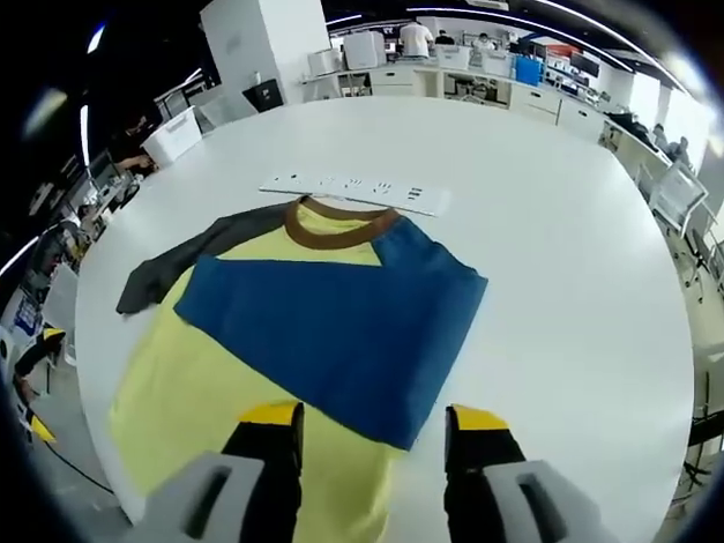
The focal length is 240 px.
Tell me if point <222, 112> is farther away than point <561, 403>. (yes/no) Yes.
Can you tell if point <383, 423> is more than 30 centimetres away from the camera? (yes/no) No.
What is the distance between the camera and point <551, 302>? Looks like 17.0 centimetres.
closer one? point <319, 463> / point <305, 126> Point <319, 463>, I think.
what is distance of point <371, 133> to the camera 43.9 centimetres from the camera.
